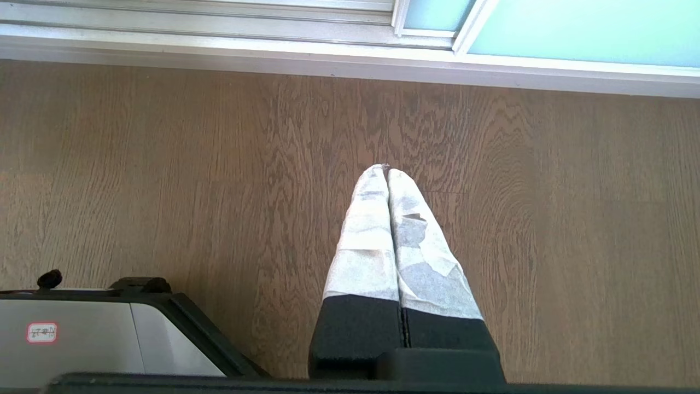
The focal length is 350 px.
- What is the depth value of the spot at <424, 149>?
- 0.69 m
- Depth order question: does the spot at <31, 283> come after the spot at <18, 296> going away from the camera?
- yes
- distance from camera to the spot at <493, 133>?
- 0.70 m
